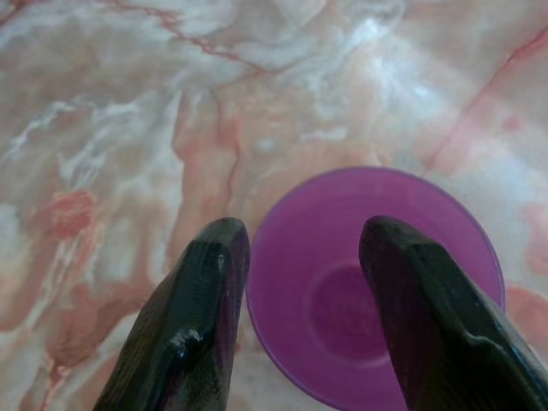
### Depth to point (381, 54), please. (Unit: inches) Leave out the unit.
9.7

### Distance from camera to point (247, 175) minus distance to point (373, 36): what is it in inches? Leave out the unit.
-1.4

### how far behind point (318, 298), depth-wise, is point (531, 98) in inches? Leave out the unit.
2.2

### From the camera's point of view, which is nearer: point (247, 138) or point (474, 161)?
point (474, 161)

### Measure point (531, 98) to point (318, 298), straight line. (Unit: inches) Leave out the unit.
7.2

